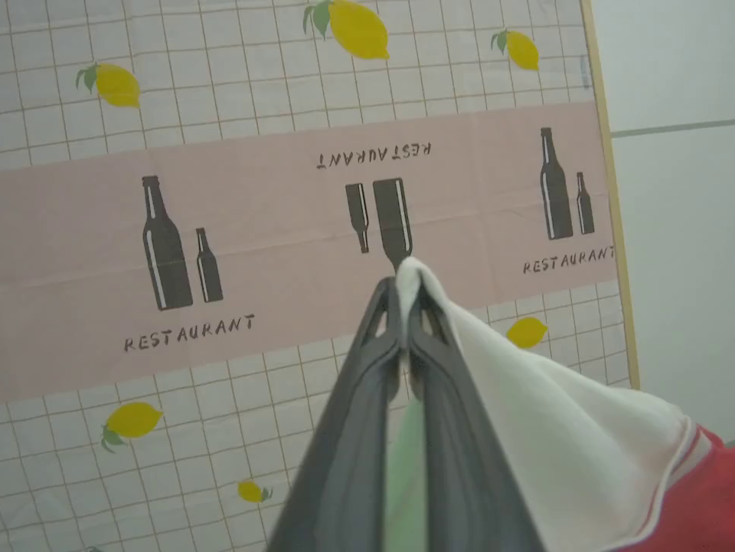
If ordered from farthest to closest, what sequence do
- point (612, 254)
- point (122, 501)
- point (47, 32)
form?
point (612, 254) > point (122, 501) > point (47, 32)

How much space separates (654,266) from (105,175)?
3.512 ft

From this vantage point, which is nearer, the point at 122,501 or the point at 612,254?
the point at 122,501

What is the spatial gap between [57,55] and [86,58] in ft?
0.119

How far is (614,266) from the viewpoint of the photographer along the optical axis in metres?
0.608

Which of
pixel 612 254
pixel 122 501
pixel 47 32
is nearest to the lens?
pixel 47 32

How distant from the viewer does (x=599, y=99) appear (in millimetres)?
582

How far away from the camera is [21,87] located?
18.61 inches

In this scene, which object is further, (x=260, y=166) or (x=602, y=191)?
(x=602, y=191)

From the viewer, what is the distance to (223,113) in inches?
19.97

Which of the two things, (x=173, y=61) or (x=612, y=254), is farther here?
(x=612, y=254)

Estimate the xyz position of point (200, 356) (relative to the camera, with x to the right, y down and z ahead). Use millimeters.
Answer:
(-231, 110, 532)

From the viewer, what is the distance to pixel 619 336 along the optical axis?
617mm

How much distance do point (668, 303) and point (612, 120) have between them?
1.476 ft

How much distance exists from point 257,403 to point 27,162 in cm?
43.9

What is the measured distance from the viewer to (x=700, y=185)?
2.699 feet

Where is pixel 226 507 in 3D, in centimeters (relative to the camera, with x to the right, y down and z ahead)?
(-20.5, 33.5, 55.4)

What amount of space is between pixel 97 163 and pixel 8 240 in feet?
0.498

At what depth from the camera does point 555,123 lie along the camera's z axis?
1.881ft

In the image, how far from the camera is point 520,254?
0.583m

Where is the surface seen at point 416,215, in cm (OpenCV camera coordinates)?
(7.3, -9.2, 55.5)

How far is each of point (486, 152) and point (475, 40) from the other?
173mm

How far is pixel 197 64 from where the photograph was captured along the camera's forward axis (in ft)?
1.632
